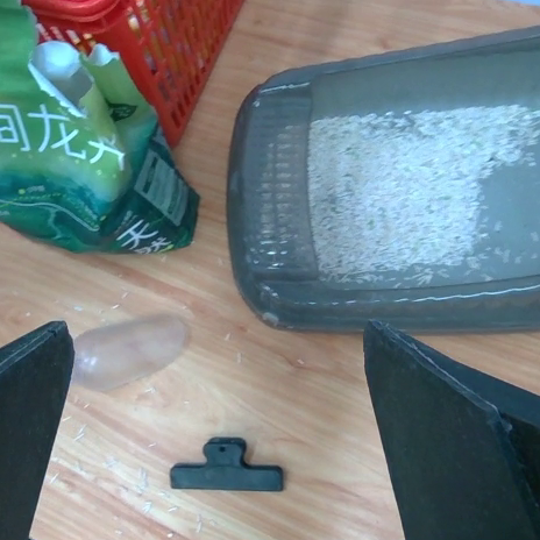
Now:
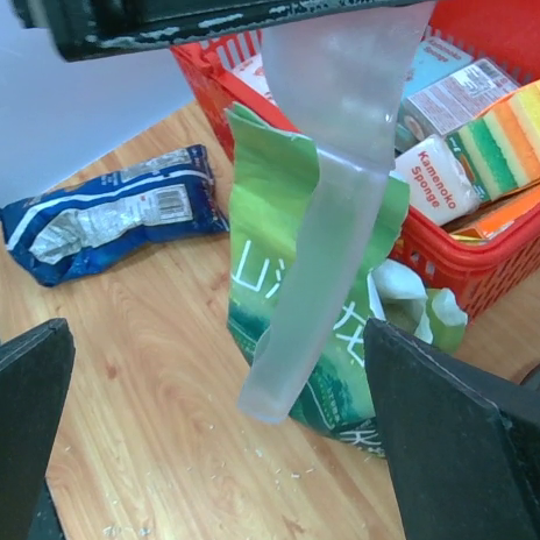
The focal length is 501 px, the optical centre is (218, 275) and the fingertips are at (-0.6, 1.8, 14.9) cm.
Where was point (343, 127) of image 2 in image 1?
out of view
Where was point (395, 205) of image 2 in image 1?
out of view
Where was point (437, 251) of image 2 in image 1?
[70, 14]
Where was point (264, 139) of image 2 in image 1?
out of view
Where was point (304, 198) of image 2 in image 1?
out of view
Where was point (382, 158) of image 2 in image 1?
out of view
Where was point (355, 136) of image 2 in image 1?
out of view
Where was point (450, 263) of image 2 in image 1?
[85, 17]
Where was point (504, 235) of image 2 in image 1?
out of view
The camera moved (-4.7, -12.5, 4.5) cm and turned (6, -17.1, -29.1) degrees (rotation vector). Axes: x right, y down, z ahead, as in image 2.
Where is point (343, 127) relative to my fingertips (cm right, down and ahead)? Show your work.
Same point in image 1: out of view, so can't triangulate
Estimated depth: about 13.0 cm
Right of the camera = (x - centre x) * depth / focal length = (343 - 218) * 13.0 / 501 = 3.2 cm
Down from the camera = (y - centre y) * depth / focal length = (127 - 275) * 13.0 / 501 = -3.8 cm
From the fingertips = (right, down, depth) - fingertips = (3.2, -3.8, 13.0) - (-0.6, 1.8, 14.9) = (3.8, -5.6, -1.9) cm
Would closing now pinch that exact spot? no
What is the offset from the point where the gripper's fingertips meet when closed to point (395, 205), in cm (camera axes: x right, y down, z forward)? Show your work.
Same point in image 1: out of view, so can't triangulate
Estimated depth: about 28.7 cm
Right of the camera = (x - centre x) * depth / focal length = (395 - 218) * 28.7 / 501 = 10.1 cm
Down from the camera = (y - centre y) * depth / focal length = (205 - 275) * 28.7 / 501 = -4.0 cm
From the fingertips = (right, down, depth) - fingertips = (10.1, -4.0, 28.7) - (-0.6, 1.8, 14.9) = (10.7, -5.8, 13.8) cm
Would closing now pinch that exact spot? no
